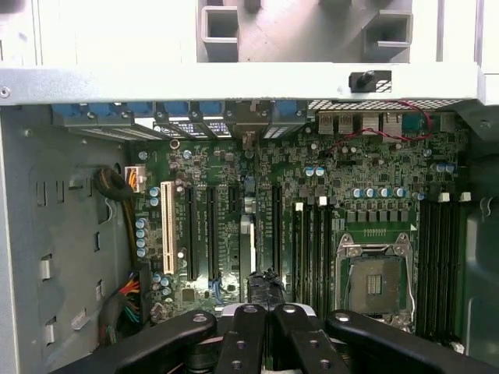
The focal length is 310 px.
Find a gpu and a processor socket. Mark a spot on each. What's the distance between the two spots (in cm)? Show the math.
Gpu: at (248, 234), depth ≈ 23.3 cm
Processor socket: at (374, 281), depth ≈ 29.9 cm
Offset in the image plane ≈ 13.6 cm
Depth offset = 29.9 − 23.3 = 6.6 cm
Straight-line distance = √(offset in the image plane² + depth offset²) = √(13.6² + 6.6²) = 15.1 cm
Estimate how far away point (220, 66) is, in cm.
13.7
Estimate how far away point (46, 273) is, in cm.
17.4
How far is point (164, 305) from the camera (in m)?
0.30
